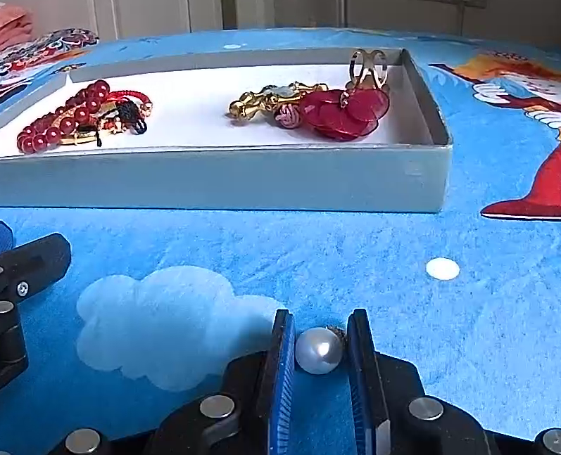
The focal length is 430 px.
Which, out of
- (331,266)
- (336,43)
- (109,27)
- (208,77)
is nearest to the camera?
(331,266)

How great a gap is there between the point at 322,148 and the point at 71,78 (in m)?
0.291

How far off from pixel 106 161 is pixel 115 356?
94 mm

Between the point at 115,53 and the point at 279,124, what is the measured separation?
0.356m

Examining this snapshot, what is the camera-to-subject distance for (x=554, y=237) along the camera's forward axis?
6.45 inches

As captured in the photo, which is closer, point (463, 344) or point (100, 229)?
point (463, 344)

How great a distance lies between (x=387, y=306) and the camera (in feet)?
0.472

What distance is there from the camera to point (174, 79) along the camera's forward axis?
1.083 feet

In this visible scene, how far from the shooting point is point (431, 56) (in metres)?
0.408

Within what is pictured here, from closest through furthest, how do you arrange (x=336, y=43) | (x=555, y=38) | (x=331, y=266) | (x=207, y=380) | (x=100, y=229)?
(x=207, y=380) → (x=331, y=266) → (x=100, y=229) → (x=336, y=43) → (x=555, y=38)

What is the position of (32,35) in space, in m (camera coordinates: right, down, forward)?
(-0.819, -0.610, 1.145)

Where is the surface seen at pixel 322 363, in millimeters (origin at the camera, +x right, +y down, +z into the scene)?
(11, 39, 119)

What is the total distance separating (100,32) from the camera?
104.3 centimetres

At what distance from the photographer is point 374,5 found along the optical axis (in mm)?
787

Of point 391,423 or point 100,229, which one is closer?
point 391,423

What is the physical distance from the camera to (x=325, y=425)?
110mm

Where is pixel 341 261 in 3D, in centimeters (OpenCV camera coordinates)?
(2.3, 1.3, 16.5)

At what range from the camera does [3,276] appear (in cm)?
12.0

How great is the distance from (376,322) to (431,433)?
0.072m

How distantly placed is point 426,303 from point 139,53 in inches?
18.87

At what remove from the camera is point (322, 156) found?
172mm

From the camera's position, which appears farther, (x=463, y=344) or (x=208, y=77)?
(x=208, y=77)

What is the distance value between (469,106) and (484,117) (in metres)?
0.021
